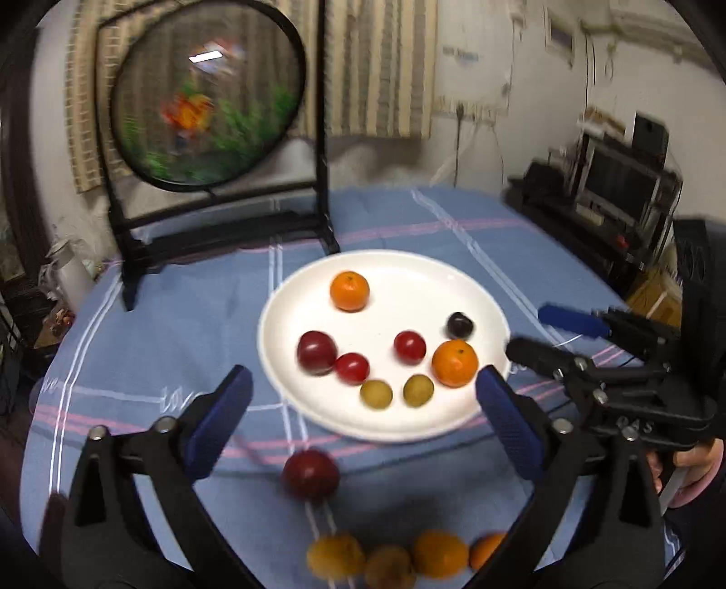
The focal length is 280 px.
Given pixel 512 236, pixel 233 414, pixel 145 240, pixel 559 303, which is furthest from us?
pixel 512 236

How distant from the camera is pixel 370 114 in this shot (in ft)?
2.587

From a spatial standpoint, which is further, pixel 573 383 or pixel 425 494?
pixel 425 494

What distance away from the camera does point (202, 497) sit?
0.485 feet

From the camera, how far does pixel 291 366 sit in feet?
0.816

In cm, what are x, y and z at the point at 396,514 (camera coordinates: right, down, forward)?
(2.5, 17.0, 15.6)

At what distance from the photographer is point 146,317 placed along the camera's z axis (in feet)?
0.983

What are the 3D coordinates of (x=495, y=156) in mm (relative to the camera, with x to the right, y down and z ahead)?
(634, -627, 1120)

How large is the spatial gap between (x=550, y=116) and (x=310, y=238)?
4.728 feet

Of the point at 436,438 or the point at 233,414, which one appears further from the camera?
the point at 436,438

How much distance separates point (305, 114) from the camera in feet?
2.650

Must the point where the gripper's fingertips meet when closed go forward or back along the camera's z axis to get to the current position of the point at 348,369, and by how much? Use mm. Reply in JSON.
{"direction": "forward", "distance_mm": 101}

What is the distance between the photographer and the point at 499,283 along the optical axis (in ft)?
1.195

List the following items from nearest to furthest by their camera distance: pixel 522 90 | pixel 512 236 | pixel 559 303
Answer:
pixel 559 303
pixel 512 236
pixel 522 90

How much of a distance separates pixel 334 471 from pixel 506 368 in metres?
0.172

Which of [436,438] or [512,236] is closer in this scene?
[436,438]

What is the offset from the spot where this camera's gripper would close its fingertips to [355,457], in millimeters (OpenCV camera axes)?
(-6, 102, 63)

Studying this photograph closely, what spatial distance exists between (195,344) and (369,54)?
96.1cm

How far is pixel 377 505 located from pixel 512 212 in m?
0.628

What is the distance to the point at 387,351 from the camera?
0.280 m

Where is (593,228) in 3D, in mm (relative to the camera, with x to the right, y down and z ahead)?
(885, -229, 783)

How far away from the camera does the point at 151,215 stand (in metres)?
0.326

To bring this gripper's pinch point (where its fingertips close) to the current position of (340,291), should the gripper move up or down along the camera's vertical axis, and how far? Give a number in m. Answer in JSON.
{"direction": "up", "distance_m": 0.031}

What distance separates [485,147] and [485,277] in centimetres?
102.9

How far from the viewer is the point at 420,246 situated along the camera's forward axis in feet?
1.416

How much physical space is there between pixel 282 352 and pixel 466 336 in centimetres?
18.5

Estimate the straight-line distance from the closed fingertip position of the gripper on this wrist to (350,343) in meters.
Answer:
0.159
